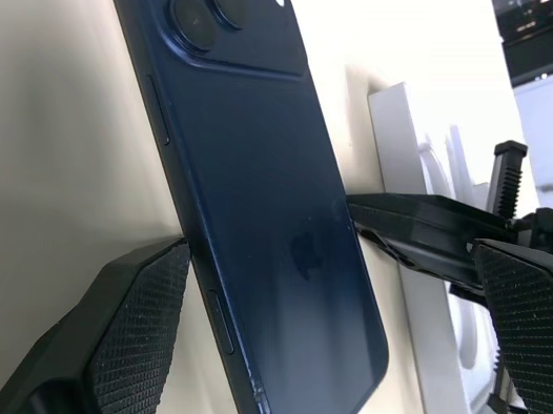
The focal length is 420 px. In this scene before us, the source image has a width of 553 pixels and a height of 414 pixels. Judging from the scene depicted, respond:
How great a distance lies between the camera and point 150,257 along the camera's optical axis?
79 mm

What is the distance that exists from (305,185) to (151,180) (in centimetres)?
5.0

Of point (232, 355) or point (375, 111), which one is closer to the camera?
point (232, 355)

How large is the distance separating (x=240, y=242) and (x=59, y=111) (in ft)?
0.167

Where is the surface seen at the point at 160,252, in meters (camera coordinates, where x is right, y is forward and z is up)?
(-0.023, 0.083, -0.009)

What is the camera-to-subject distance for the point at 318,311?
0.421ft

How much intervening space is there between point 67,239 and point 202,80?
0.165ft

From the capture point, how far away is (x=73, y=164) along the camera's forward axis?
3.69 inches

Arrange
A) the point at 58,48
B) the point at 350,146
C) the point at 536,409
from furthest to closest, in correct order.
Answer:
the point at 350,146 > the point at 58,48 > the point at 536,409

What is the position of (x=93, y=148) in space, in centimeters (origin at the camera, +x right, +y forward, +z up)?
(-4.3, 9.8, 1.4)

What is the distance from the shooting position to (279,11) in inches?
5.63

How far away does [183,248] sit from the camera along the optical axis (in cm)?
9.3

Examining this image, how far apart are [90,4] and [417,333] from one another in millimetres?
194

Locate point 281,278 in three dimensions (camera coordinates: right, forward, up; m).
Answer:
(0.001, 0.117, -0.020)

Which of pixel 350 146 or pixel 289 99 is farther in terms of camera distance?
pixel 350 146

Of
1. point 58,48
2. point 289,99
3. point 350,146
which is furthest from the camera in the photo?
point 350,146

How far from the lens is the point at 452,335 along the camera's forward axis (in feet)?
0.636

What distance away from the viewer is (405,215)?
6.19 inches

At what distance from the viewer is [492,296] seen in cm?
9.2

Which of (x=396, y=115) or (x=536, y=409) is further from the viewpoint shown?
(x=396, y=115)

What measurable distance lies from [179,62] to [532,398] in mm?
106

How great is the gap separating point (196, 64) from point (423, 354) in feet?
0.581

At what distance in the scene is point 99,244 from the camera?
94 millimetres
